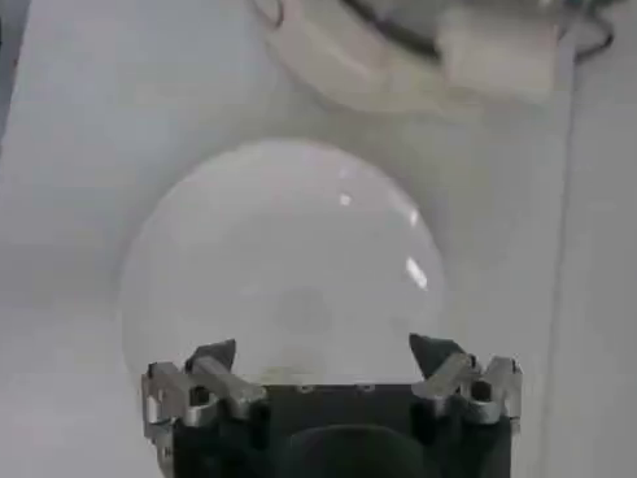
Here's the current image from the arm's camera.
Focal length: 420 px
### Distance from camera to the plate @ (278, 221): does it exceed 24cm?
yes

### The spot at (383, 303) and the spot at (518, 165): how much farther off is the second one (centimeters)? Leave out the unit.
7.0

### Is distance camera to the spot at (603, 248) smaller than 80cm?
yes

### the camera and the spot at (25, 460) more than 20cm apart?
yes

